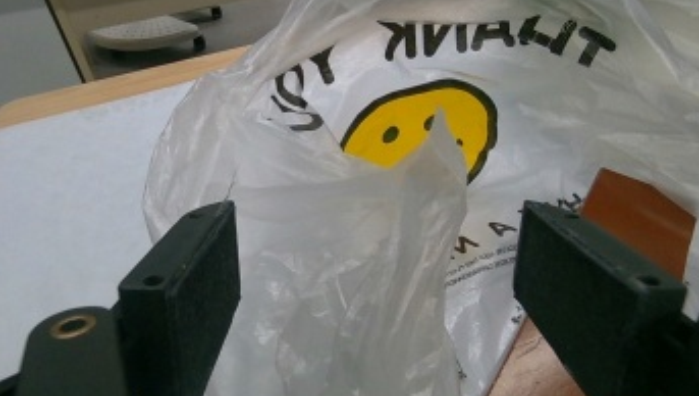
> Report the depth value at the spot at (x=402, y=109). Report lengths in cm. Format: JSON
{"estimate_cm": 23.9}
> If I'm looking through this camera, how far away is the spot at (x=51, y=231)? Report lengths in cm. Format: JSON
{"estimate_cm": 28.1}
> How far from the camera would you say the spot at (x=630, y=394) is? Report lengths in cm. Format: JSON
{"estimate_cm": 7.1}
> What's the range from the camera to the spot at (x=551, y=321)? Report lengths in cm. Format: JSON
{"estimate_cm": 9.1}
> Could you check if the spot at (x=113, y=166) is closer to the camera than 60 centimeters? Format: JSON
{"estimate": true}
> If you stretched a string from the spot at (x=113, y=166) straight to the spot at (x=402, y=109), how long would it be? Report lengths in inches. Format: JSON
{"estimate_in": 9.1}
